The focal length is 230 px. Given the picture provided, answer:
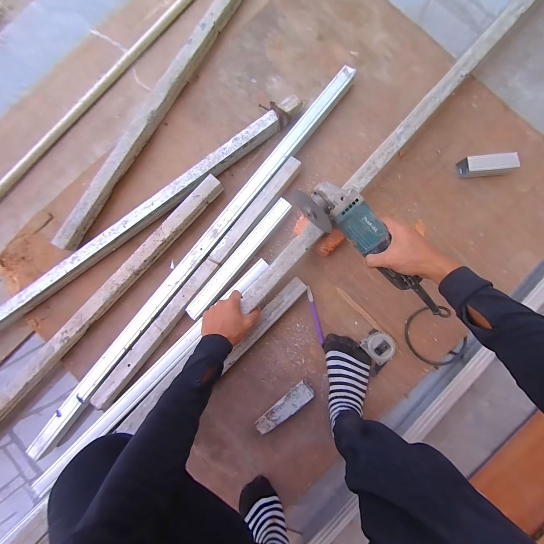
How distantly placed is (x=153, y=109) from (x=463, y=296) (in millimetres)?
750

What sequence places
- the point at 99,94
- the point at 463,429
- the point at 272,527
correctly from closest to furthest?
the point at 272,527, the point at 463,429, the point at 99,94

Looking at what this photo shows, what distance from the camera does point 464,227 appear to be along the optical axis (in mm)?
557

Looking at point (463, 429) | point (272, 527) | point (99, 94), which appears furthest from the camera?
point (99, 94)

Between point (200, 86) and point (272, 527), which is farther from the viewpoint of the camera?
point (200, 86)

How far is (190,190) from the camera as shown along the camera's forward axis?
0.560 m

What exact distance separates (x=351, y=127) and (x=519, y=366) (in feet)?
1.906

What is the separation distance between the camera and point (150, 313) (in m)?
0.536

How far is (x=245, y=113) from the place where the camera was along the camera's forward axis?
62.2 centimetres

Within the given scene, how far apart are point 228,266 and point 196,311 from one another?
0.416 ft

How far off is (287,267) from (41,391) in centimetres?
70.4

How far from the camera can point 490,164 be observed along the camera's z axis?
0.531 meters

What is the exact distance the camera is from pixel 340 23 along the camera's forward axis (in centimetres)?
60.3

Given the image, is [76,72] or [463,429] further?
[76,72]

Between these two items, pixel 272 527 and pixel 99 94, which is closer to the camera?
pixel 272 527

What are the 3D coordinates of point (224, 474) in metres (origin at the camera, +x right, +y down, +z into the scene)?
(-0.109, 0.467, 0.539)

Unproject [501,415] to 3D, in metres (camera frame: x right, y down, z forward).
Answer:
(0.509, 0.318, 0.518)

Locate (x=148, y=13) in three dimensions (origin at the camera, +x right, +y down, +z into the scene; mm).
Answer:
(-354, -740, 670)

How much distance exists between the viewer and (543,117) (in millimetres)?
601

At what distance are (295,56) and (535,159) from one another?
0.644 metres

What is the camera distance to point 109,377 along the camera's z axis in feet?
1.730

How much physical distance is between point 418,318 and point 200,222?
0.572m

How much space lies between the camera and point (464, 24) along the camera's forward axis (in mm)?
647
